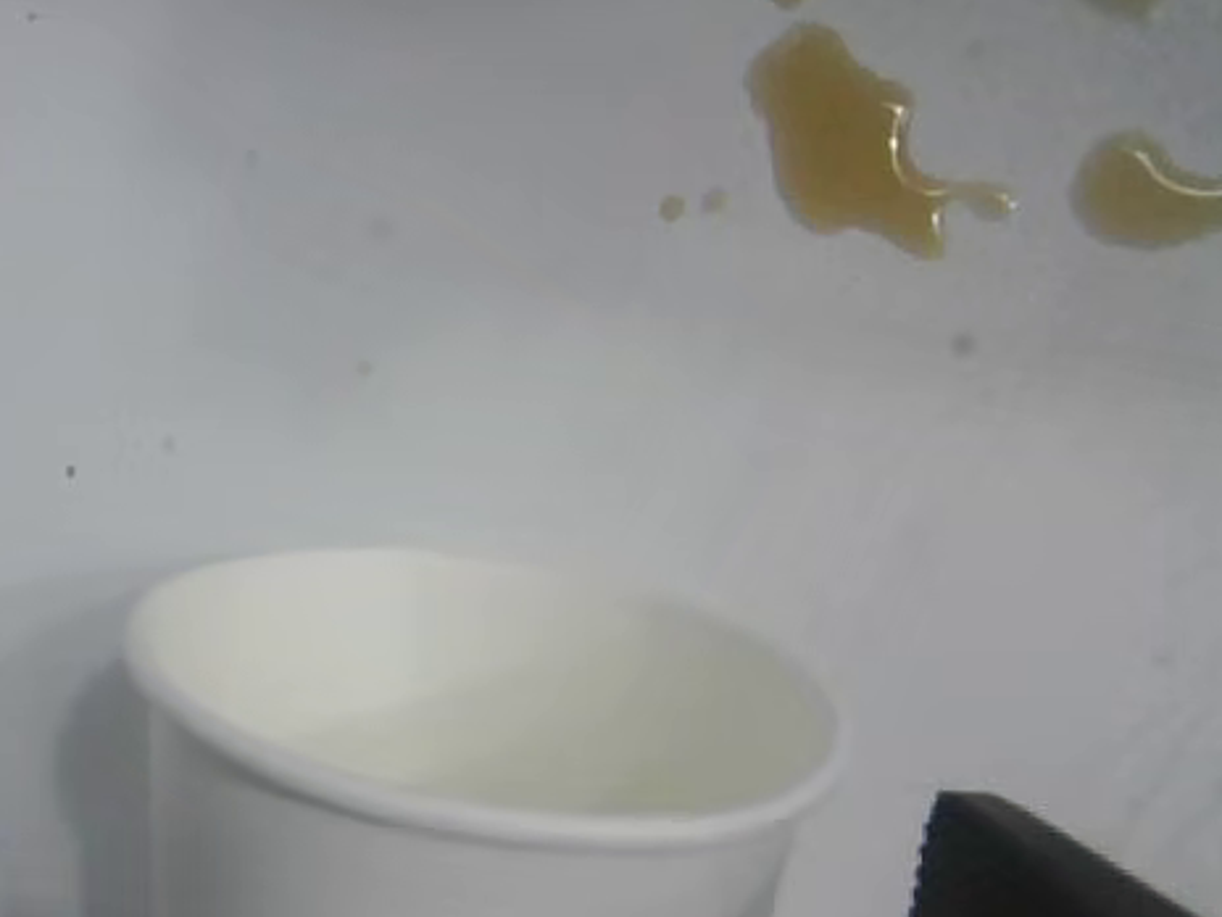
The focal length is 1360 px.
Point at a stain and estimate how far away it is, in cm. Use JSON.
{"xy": [838, 119], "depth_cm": 15.4}
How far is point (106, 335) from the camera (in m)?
0.161
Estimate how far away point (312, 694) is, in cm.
16.5
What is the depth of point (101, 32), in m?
0.158
